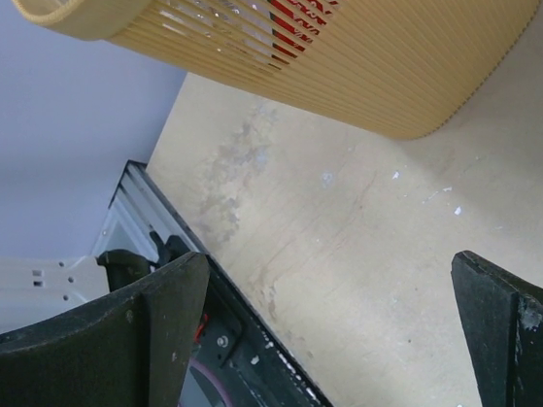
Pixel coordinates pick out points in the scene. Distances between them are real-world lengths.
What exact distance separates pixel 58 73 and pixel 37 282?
329 mm

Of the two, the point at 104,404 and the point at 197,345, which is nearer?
the point at 104,404

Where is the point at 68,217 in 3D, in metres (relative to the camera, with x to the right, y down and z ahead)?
(-0.335, 0.023, 0.755)

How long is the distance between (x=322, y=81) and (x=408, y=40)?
62mm

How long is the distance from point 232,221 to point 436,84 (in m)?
0.325

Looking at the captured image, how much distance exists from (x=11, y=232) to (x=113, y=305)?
0.719 meters

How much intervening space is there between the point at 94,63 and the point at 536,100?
57.9cm

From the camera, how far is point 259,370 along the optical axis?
483 millimetres

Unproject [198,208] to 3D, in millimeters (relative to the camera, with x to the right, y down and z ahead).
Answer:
(-99, 7, 611)

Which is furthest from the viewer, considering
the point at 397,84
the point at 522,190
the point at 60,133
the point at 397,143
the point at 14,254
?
the point at 14,254

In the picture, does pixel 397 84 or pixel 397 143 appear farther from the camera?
pixel 397 143

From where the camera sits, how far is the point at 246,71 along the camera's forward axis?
236 millimetres

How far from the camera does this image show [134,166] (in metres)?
0.748

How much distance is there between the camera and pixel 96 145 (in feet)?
2.335

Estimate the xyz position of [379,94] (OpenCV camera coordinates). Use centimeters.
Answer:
(7.6, -7.7, 28.9)

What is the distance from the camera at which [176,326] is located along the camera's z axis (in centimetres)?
12.4

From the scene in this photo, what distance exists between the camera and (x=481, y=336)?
113 mm

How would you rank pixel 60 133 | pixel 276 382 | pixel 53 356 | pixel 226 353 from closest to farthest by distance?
pixel 53 356 < pixel 276 382 < pixel 226 353 < pixel 60 133

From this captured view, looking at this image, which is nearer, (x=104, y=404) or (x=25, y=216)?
(x=104, y=404)

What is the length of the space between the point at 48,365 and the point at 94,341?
1.3 centimetres

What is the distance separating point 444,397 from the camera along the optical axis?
0.332m

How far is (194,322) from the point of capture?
0.141 meters

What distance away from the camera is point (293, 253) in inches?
18.62
